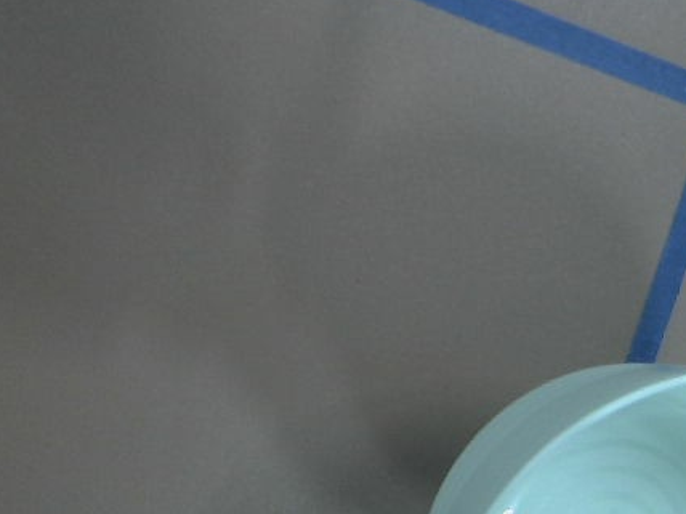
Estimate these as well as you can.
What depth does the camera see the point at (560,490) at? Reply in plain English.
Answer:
The point at (560,490) sits about 0.197 metres away.
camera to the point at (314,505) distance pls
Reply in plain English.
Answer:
The camera is 0.220 metres from the point at (314,505).
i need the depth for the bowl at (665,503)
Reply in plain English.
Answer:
Somewhere near 0.200 metres.
